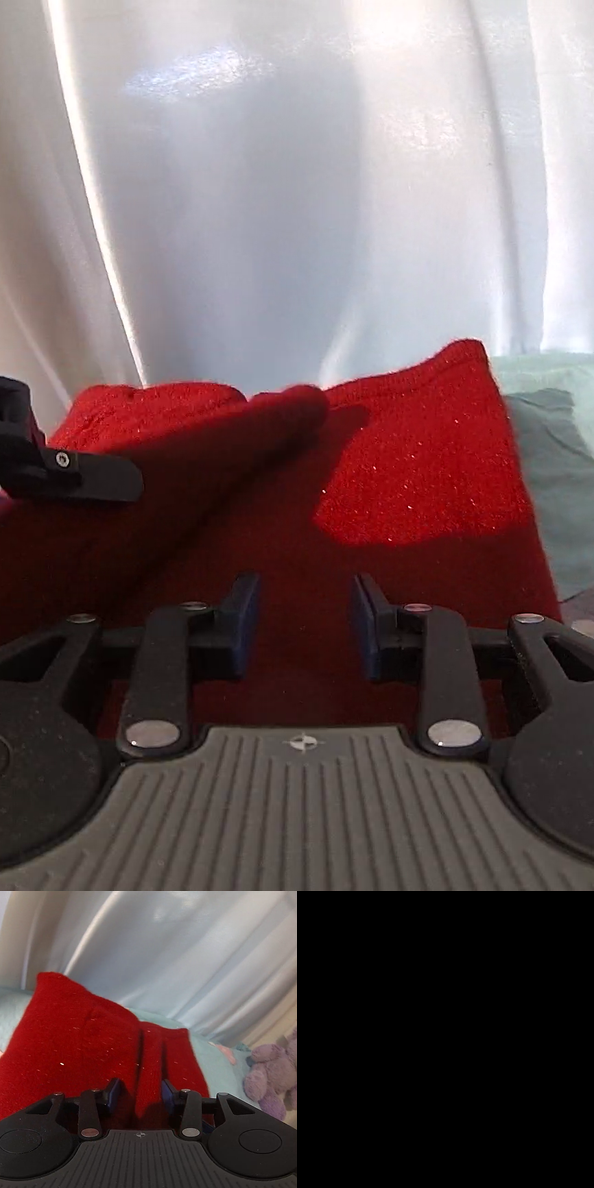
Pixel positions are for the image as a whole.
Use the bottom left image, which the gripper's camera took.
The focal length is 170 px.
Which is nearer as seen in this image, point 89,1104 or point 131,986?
point 89,1104

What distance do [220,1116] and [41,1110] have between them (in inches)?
3.71

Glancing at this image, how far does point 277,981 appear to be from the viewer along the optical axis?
0.459m

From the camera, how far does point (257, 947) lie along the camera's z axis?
1.150 feet

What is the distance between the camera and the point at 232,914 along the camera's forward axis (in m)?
0.274

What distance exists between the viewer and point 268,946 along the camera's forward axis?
0.348 m

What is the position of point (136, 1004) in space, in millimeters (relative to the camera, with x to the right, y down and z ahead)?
(-30, -91, 443)

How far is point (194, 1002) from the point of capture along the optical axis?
47.6 centimetres

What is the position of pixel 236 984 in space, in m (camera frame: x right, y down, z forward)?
(0.262, -0.162, 0.446)

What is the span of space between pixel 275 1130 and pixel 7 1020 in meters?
0.313

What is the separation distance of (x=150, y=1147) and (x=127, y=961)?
346 millimetres

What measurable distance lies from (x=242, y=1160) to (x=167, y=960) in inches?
14.98

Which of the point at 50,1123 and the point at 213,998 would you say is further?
the point at 213,998

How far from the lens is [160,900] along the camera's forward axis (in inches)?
9.24

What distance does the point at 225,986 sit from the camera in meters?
0.446

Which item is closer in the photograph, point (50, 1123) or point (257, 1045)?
point (50, 1123)

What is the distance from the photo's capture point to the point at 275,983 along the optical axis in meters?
0.464
